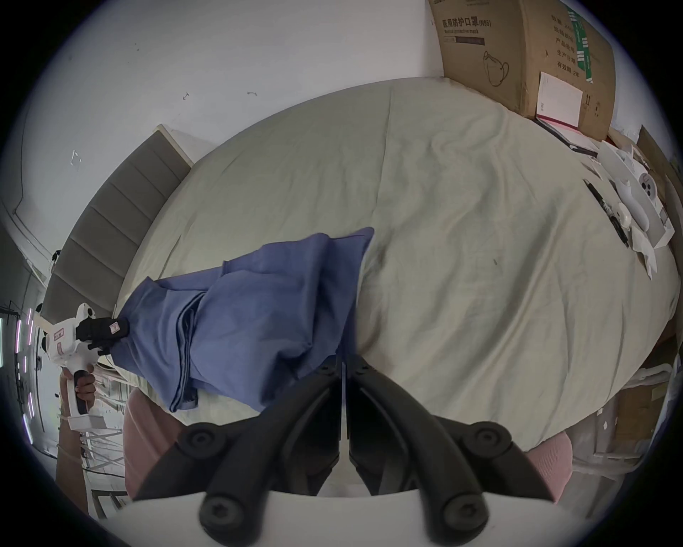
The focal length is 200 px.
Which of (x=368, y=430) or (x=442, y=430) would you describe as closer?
(x=442, y=430)

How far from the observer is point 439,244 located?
0.605 ft

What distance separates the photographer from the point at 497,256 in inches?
6.24

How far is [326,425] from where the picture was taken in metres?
0.07

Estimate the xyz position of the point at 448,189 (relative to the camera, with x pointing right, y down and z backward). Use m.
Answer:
(0.132, -0.103, -0.214)

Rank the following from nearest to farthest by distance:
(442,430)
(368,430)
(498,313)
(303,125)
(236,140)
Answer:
(442,430) → (368,430) → (498,313) → (303,125) → (236,140)

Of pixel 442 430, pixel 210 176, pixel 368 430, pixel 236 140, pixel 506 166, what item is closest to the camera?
pixel 442 430

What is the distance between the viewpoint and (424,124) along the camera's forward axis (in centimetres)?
31.1

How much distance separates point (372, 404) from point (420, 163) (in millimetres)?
297

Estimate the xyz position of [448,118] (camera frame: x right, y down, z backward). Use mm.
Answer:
(228, -331, -307)

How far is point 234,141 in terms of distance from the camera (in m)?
0.73

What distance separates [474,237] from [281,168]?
36.4 centimetres

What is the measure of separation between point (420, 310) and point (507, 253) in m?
0.11

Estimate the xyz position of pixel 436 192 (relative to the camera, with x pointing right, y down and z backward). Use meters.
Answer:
(0.116, -0.099, -0.217)

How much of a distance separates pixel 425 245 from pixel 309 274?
11.7cm

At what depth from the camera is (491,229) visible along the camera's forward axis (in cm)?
17.3

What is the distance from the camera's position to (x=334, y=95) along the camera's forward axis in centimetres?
63.9

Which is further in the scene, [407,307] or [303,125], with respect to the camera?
[303,125]

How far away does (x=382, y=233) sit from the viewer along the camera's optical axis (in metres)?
0.21

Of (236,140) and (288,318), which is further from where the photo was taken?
(236,140)

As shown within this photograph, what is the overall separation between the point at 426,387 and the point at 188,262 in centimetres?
42.3

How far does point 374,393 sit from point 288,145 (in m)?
0.54

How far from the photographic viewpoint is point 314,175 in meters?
0.31
